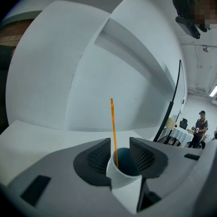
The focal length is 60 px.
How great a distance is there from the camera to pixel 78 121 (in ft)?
1.657

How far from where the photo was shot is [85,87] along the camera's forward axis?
1.460ft

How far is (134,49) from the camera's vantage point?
42.2 centimetres

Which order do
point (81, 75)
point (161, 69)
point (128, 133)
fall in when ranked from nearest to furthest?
point (81, 75) → point (128, 133) → point (161, 69)

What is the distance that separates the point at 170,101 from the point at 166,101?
30.2 cm

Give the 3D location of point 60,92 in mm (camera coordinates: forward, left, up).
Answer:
(248, 207, 68)

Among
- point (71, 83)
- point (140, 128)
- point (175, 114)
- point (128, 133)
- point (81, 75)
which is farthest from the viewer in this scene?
point (175, 114)

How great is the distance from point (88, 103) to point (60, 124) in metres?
0.251

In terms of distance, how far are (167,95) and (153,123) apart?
2.250ft

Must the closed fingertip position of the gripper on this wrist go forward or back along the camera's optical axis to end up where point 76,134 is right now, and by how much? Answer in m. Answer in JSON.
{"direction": "forward", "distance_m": 0.195}

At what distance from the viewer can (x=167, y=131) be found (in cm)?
182.6

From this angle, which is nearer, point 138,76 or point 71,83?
point 71,83

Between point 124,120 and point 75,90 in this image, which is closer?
point 75,90

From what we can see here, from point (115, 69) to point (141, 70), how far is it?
314mm

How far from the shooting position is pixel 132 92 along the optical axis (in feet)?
2.015

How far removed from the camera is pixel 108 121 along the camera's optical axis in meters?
0.613

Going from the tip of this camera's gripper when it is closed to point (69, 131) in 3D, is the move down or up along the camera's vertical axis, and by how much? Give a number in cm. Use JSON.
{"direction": "down", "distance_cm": 6.6}

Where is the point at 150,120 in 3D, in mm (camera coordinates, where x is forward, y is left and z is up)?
(946, -722, -216)

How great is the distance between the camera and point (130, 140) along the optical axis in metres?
0.094

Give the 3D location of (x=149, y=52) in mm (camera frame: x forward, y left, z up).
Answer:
(368, -326, 495)

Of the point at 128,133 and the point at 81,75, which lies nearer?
the point at 81,75

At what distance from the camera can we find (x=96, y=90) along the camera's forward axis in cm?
48.2

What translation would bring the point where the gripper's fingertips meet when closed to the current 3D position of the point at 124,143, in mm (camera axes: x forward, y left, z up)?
(230, -58, -150)

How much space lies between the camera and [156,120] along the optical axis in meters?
1.058

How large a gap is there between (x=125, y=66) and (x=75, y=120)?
0.622 meters

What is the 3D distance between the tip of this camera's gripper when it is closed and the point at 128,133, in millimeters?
396

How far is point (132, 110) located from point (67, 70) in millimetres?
679
